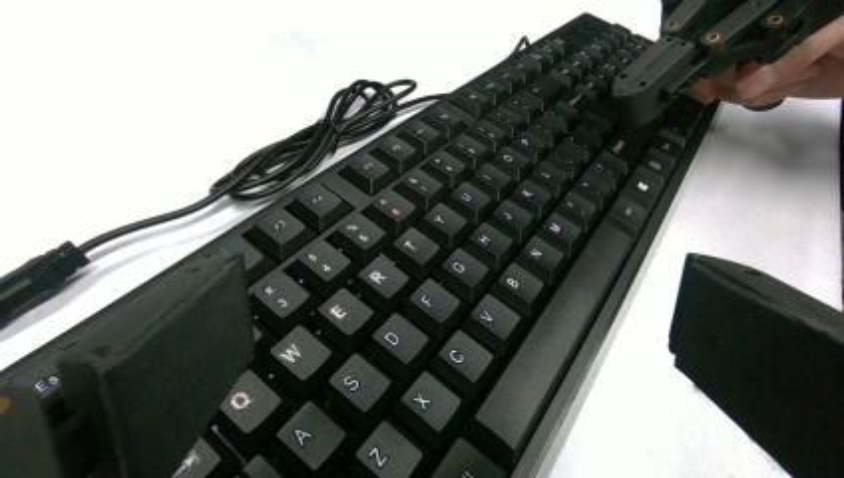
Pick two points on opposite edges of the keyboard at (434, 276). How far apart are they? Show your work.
Real size ~ 13.3 cm
Opposite edges: (357, 151), (544, 453)
Apparent size = sqrt((544 - 357)**2 + (453 - 151)**2) = 355 px
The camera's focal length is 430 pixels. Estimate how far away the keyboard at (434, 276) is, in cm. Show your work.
Depth = focal length * real size / apparent size = 430 * 13.3 / 355 = 16.1 cm
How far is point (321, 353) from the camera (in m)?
0.128
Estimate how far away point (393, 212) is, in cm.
16.8
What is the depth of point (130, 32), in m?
0.265
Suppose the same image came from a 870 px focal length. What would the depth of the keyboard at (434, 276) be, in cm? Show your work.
Depth = focal length * real size / apparent size = 870 * 13.3 / 355 = 32.6 cm
